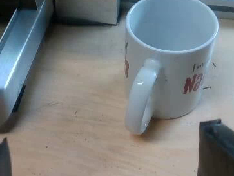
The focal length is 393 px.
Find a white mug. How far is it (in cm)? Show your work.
Pixel: (171, 60)
Edges: (124, 64), (208, 64)
Size in the image = 208 − 124 = 84 px
Physical size ≈ 7.7 cm
Depth = focal length × physical size ÷ size in the image = 393 × 7.7 ÷ 84 = 36.0 cm
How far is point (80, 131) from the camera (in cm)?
38.9
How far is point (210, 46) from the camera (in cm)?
34.1
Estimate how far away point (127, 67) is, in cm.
37.6
